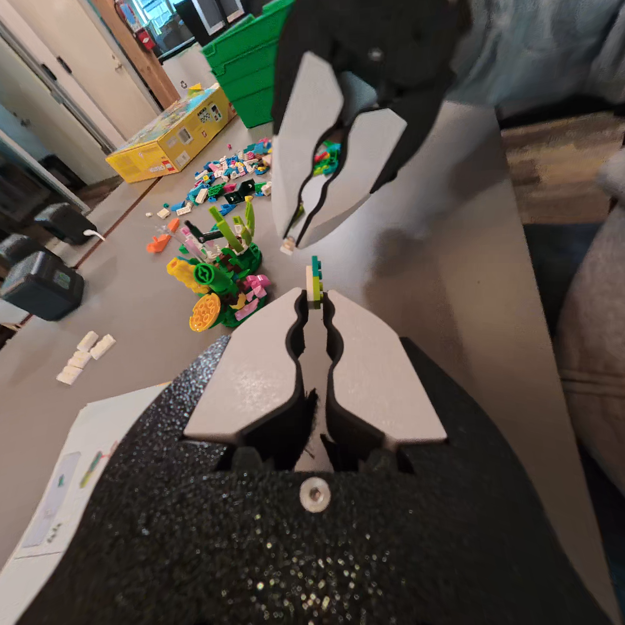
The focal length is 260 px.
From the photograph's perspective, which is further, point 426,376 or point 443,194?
point 443,194

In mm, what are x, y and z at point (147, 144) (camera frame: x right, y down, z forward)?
(-315, -321, 501)

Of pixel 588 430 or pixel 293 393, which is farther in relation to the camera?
pixel 588 430

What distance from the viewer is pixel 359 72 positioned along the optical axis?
142mm

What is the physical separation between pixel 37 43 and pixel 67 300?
15.751ft

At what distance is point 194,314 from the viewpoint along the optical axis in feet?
0.68

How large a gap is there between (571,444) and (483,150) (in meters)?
0.25

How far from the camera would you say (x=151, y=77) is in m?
2.82

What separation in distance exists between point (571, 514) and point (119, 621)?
5.81 inches

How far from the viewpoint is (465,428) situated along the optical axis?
65 mm

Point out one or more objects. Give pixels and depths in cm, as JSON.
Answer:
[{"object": "yellow box", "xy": [175, 142], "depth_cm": 51.6}, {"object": "instruction booklet", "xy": [67, 473], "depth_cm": 19.4}, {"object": "grey table", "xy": [423, 304], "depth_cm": 17.6}, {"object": "built flower model", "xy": [223, 280], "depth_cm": 19.9}]

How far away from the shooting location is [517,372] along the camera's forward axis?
13.5 centimetres

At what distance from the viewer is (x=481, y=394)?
13.5 centimetres

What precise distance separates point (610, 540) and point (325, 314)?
227mm

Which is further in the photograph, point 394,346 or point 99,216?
point 99,216

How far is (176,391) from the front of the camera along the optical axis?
7.4 centimetres

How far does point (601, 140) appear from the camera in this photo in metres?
1.14

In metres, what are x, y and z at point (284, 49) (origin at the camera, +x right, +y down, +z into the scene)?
(-0.014, -0.130, 0.130)
